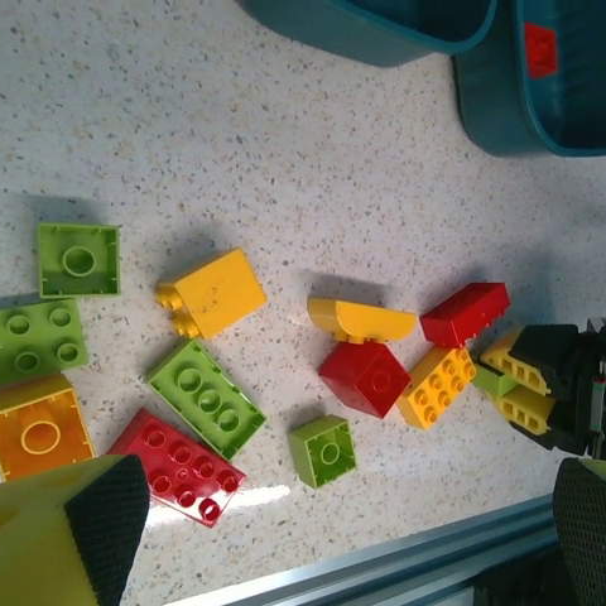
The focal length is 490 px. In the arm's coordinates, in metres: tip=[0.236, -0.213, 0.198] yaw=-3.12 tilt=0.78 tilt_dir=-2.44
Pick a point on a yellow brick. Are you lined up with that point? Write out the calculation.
Yellow brick: at (352, 322)
Where the gripper would land if lowered straight down: (122, 366)
Gap right in the picture ≈ 0.118 m
Gap up in the picture ≈ 0.019 m
Picture right, in the arm's axes = (cos(yaw), sin(yaw)) = (cos(-3.12), sin(-3.12)) = (-1.000, -0.022)
Picture up, in the arm's axes = (-sin(yaw), cos(yaw)) = (0.022, -1.000)
Move = gap right × picture right + gap up × picture up = 0.118 × (-1.000, -0.022) + 0.019 × (0.022, -1.000) = (-0.118, -0.022) m
New position = tip + move = (0.236, -0.213) + (-0.118, -0.022) = (0.118, -0.235) m
Length of the move = √((-0.118)² + (-0.022)²) = 0.120 m
Lined up (within 0.02 m)? 0.120 ≥ 0.02, so no
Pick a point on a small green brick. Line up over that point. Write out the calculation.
Small green brick: at (322, 447)
Where the gripper would land if lowered straight down: (122, 366)
Gap right in the picture ≈ 0.105 m
Gap up in the picture ≈ -0.054 m
Picture right, in the arm's axes = (cos(yaw), sin(yaw)) = (cos(-3.12), sin(-3.12)) = (-1.000, -0.022)
Picture up, in the arm's axes = (-sin(yaw), cos(yaw)) = (0.022, -1.000)
Move = gap right × picture right + gap up × picture up = 0.105 × (-1.000, -0.022) + (-0.054) × (0.022, -1.000) = (-0.106, 0.052) m
New position = tip + move = (0.236, -0.213) + (-0.106, 0.052) = (0.130, -0.161) m
Length of the move = √((-0.106)² + 0.052²) = 0.118 m
Lined up to begin with (within 0.02 m)? 0.118 ≥ 0.02, so no
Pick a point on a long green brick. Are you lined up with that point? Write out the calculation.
Long green brick: at (19, 344)
Where the gripper would land if lowered straight down: (122, 366)
Gap right in the picture ≈ -0.044 m
Gap up in the picture ≈ 0.014 m
Picture right, in the arm's axes = (cos(yaw), sin(yaw)) = (cos(-3.12), sin(-3.12)) = (-1.000, -0.022)
Picture up, in the arm's axes = (-sin(yaw), cos(yaw)) = (0.022, -1.000)
Move = gap right × picture right + gap up × picture up = -0.044 × (-1.000, -0.022) + 0.014 × (0.022, -1.000) = (0.044, -0.013) m
New position = tip + move = (0.236, -0.213) + (0.044, -0.013) = (0.280, -0.226) m
Length of the move = √(0.044² + (-0.013)²) = 0.046 m
Lined up (within 0.02 m)? 0.046 ≥ 0.02, so no
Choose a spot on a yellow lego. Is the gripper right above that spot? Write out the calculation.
Yellow lego: at (219, 293)
Where the gripper would land if lowered straight down: (122, 366)
Gap right in the picture ≈ 0.037 m
Gap up in the picture ≈ 0.036 m
Picture right, in the arm's axes = (cos(yaw), sin(yaw)) = (cos(-3.12), sin(-3.12)) = (-1.000, -0.022)
Picture up, in the arm's axes = (-sin(yaw), cos(yaw)) = (0.022, -1.000)
Move = gap right × picture right + gap up × picture up = 0.037 × (-1.000, -0.022) + 0.036 × (0.022, -1.000) = (-0.036, -0.037) m
New position = tip + move = (0.236, -0.213) + (-0.036, -0.037) = (0.200, -0.250) m
Length of the move = √((-0.036)² + (-0.037)²) = 0.052 m
Lined up (within 0.02 m)? 0.052 ≥ 0.02, so no
